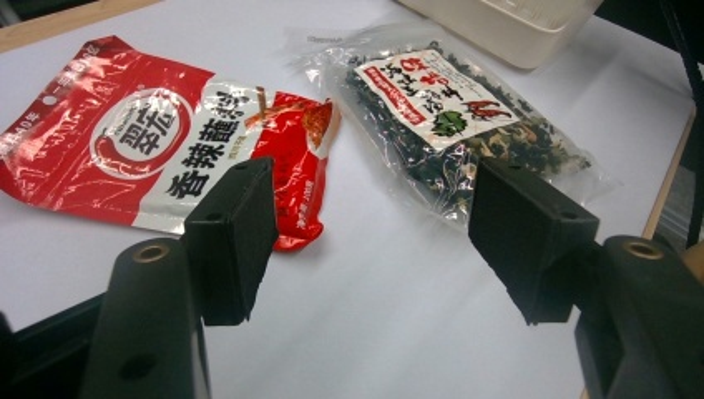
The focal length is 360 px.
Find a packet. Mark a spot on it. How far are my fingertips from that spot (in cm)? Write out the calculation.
Where the fingertips would meet: pixel (367, 184), depth: about 10.8 cm
Packet: pixel (138, 127), depth: about 27.2 cm
Forward = object depth - fingertip depth = 27.2 - 10.8 = 16.4 cm
Right of the fingertips: about -16.7 cm
Down from the fingertips: about -5.0 cm
Straight-line distance = sqrt(forward^2 + right^2 + down^2) = sqrt(16.4^2 + (-16.7)^2 + (-5.0)^2) = 23.9 cm
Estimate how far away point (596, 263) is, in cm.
7.3
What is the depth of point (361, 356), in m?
0.21
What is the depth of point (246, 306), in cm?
8.3
